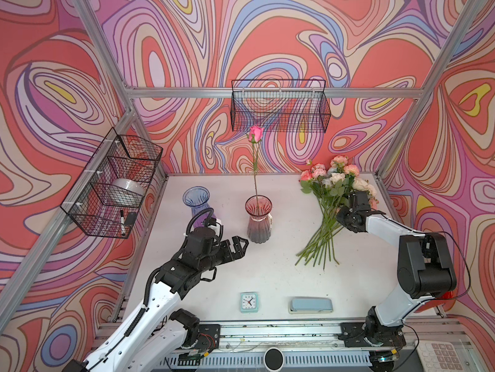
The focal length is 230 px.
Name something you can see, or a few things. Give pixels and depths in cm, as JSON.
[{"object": "pink grey glass vase", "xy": [258, 207], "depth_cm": 89.3}, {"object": "small teal alarm clock", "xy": [247, 298], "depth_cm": 80.5}]
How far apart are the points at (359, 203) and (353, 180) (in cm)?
32.0
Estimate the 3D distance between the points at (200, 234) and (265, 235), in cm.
40.8
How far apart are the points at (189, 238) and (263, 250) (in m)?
0.453
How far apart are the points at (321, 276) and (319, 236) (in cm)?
16.7
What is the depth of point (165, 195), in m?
1.144
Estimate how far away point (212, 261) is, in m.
0.625
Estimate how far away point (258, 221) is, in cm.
85.1
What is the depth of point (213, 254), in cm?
63.6
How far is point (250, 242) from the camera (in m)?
0.959
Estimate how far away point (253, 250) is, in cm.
95.4
